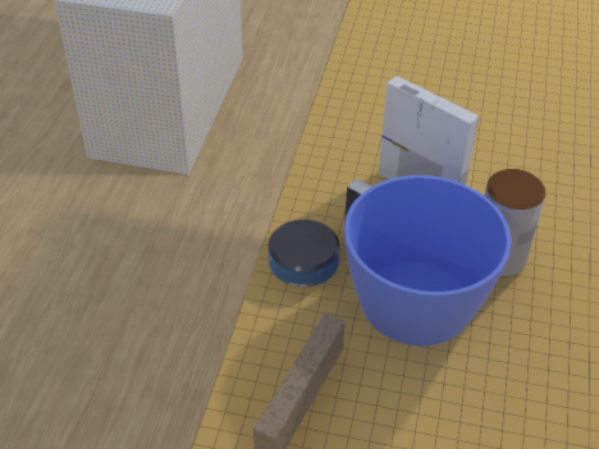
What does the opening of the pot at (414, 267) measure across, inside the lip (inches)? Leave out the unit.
6.6
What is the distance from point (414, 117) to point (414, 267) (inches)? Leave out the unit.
7.2
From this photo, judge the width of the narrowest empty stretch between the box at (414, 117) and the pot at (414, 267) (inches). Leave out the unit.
2.5
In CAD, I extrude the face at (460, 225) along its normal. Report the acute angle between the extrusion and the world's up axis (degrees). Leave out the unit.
78
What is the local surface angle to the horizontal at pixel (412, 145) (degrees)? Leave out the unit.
90
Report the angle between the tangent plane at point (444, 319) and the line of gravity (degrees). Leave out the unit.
12
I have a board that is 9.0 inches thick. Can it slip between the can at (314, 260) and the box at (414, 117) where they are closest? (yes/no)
no
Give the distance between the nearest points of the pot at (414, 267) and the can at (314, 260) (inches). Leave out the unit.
1.1
